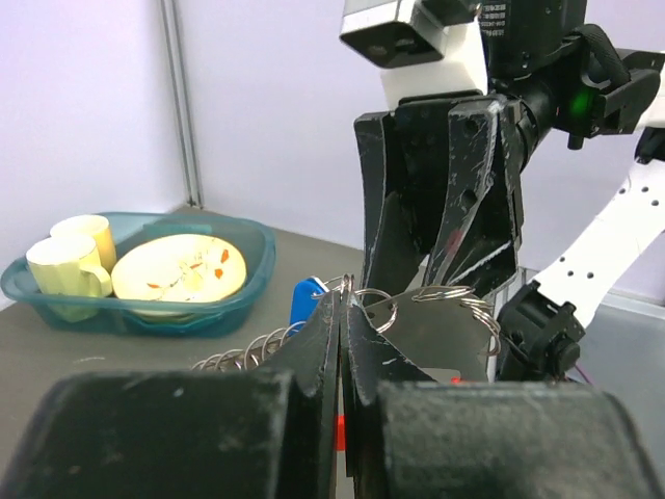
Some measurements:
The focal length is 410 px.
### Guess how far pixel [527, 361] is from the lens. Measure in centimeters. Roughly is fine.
45

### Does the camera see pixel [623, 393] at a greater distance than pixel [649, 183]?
yes

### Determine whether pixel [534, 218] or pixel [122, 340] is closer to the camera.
pixel [122, 340]

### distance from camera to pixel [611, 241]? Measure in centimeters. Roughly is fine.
44

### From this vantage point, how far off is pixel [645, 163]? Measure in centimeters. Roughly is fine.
44

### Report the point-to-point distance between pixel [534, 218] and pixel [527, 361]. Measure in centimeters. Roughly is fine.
37

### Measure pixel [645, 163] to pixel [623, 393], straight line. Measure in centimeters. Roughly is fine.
31

